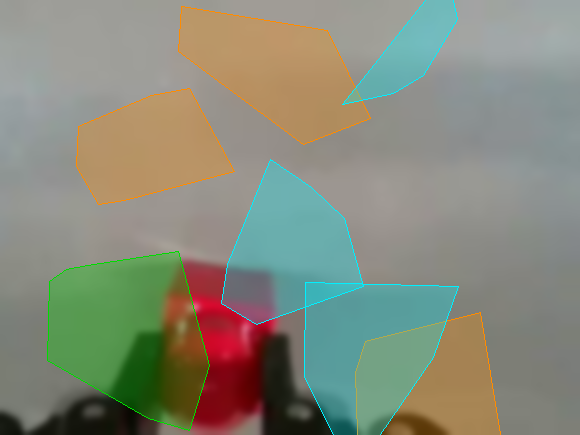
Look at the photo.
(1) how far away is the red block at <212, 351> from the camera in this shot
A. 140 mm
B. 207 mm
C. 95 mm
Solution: A. 140 mm
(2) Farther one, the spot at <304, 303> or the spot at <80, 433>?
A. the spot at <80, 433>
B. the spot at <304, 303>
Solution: B. the spot at <304, 303>
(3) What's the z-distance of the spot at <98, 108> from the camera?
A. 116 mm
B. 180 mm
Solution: B. 180 mm
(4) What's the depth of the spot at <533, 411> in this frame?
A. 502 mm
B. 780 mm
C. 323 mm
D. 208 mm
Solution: D. 208 mm
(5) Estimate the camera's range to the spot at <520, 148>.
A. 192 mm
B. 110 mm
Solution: A. 192 mm
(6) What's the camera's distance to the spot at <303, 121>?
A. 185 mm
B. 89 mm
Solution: A. 185 mm
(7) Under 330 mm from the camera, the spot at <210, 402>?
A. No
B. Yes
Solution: B. Yes
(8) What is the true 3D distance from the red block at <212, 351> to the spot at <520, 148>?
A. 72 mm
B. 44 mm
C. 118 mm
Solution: C. 118 mm
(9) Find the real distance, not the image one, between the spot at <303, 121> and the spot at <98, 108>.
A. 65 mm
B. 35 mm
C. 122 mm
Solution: A. 65 mm
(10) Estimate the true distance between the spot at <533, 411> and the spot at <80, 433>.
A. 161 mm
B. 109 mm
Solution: A. 161 mm
